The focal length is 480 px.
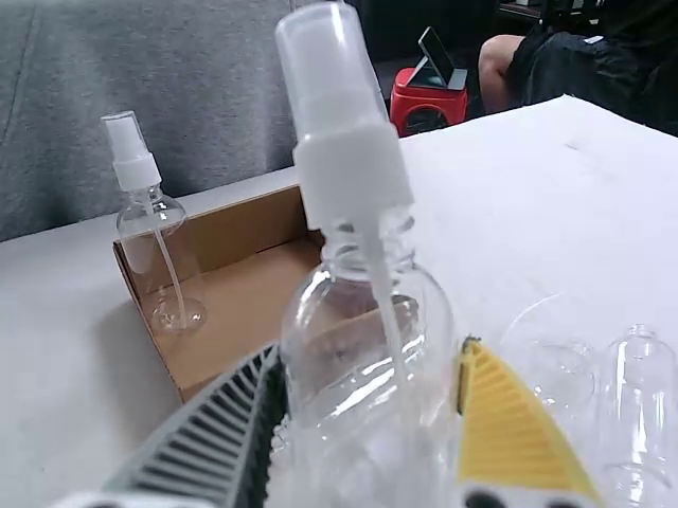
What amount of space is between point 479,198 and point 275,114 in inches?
9.74

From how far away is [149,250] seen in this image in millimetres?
333

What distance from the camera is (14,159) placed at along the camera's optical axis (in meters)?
0.457

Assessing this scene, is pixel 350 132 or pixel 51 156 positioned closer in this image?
pixel 350 132

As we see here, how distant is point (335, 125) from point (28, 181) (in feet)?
1.597

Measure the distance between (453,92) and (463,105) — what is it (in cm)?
5.9

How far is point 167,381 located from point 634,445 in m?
0.289

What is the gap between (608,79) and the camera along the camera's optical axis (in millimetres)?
1149

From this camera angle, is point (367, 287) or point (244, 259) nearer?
point (367, 287)

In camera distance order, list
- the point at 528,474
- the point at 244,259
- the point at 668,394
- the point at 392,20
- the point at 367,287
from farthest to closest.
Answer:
the point at 392,20 → the point at 244,259 → the point at 668,394 → the point at 367,287 → the point at 528,474

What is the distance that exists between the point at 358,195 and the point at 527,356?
10.52 inches

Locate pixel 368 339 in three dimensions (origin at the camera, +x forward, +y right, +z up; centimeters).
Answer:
(11.4, 0.7, -1.9)

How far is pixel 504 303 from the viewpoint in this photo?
1.230 ft

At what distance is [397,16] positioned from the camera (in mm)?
1888

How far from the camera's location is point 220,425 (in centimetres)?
9.3

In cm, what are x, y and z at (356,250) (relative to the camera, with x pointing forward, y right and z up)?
(10.9, 0.4, 0.2)

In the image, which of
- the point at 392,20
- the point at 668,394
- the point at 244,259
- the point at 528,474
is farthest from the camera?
the point at 392,20

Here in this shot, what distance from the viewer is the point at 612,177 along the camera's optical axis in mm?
522

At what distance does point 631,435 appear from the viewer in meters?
0.274

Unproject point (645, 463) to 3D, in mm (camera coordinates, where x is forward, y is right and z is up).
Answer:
(262, 168, -112)

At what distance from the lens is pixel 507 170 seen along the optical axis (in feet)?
1.795

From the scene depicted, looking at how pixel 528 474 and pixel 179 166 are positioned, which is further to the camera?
pixel 179 166
